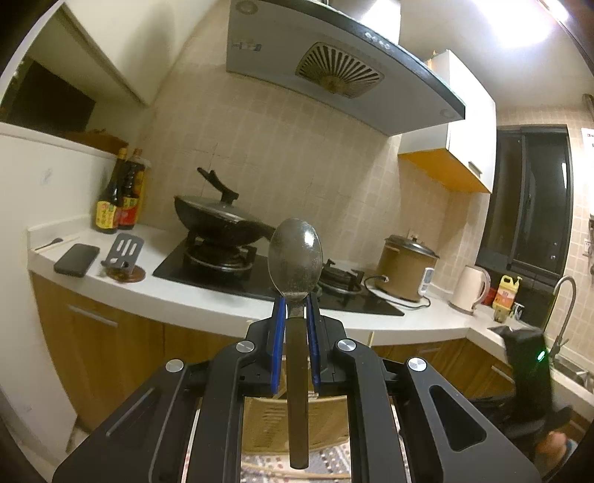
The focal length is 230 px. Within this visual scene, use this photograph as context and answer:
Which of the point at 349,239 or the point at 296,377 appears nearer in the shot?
the point at 296,377

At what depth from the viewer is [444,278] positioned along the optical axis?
1230 mm

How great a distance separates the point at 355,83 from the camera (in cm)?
72.1

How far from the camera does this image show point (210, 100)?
796mm

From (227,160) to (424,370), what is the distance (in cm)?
98.0

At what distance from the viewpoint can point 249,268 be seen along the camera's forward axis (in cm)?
69.5

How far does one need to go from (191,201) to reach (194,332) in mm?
330

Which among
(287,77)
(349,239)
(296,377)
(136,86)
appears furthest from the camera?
(349,239)

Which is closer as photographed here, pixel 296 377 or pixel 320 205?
pixel 296 377

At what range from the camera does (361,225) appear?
1.134 metres

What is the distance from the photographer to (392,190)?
1146 millimetres

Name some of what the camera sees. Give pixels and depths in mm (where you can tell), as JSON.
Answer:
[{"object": "white kitchen counter", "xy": [185, 297], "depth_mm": 402}, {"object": "kettle", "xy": [469, 291], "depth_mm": 912}, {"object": "metal spoon", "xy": [295, 256], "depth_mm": 128}, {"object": "phone", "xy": [76, 260]}, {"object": "sink tap", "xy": [573, 299]}, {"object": "rice cooker", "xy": [406, 266], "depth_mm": 867}]

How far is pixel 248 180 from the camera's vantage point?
0.931m

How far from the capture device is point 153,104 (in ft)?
2.334

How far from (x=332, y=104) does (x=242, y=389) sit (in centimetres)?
115.2

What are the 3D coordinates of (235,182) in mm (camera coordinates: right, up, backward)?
(-262, 273, -917)

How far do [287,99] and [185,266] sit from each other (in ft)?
2.757

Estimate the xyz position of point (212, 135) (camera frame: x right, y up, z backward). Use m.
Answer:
(-0.359, 0.474, -0.840)
